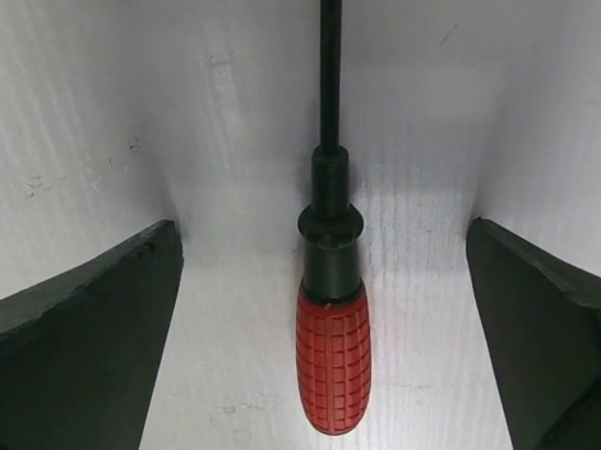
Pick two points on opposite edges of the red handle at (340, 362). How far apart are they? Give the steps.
Actual size ≈ 2.1 cm
Endpoints: (298, 364), (370, 361)
Apparent size = √((370 − 298)² + (364 − 361)²) = 72 px
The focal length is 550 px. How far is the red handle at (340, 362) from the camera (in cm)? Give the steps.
Depth = focal length × actual size ÷ apparent size = 550 × 2.1 ÷ 72 = 16.0 cm
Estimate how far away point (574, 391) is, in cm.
8.6
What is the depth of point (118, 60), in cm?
12.2
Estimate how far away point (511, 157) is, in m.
0.137
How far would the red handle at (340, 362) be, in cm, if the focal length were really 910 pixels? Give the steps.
Depth = focal length × actual size ÷ apparent size = 910 × 2.1 ÷ 72 = 26.5 cm
